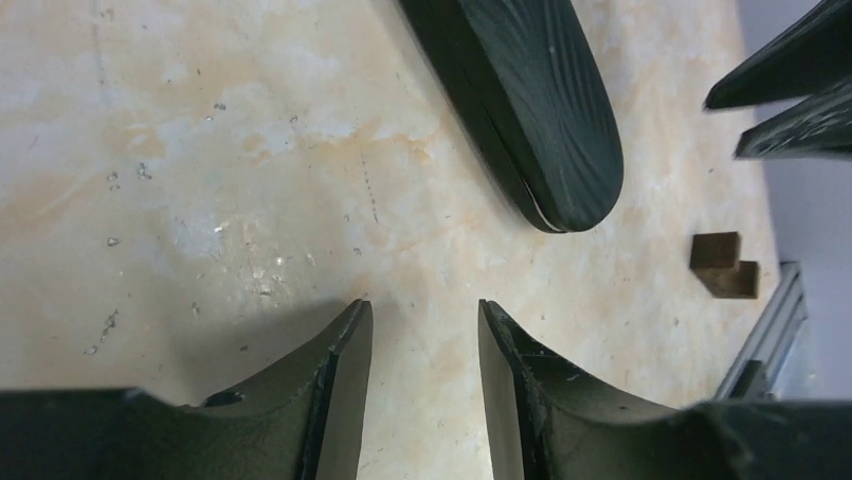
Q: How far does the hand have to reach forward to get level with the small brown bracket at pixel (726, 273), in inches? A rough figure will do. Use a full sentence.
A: The fingertips would come level with the small brown bracket at pixel (726, 273) after a forward move of 5 inches.
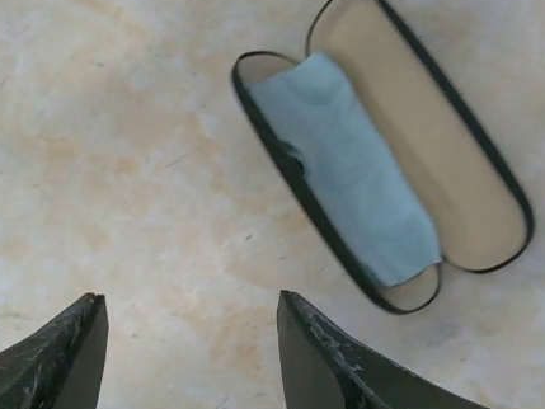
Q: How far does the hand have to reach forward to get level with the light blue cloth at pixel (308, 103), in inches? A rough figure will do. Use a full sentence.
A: The fingertips would come level with the light blue cloth at pixel (308, 103) after a forward move of 7 inches.
